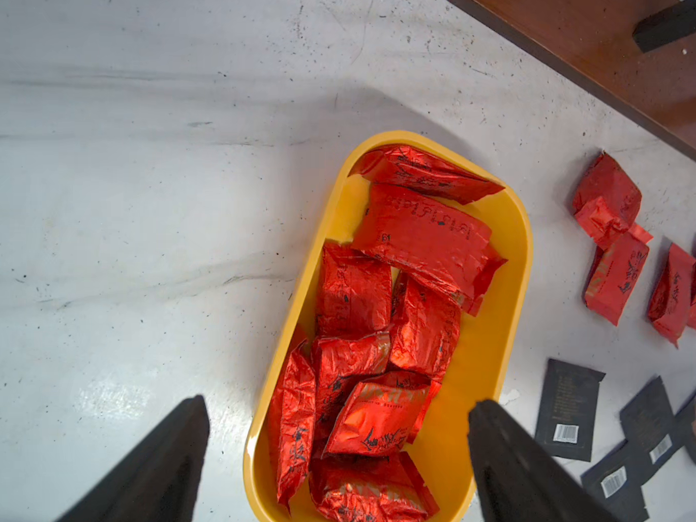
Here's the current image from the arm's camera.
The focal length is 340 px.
gripper translation to the red bag seen at (393, 164): 0.03 m right, then 0.02 m up, then 0.16 m forward
the black tea bag seen at (570, 393) separation from fingertips: 0.36 m
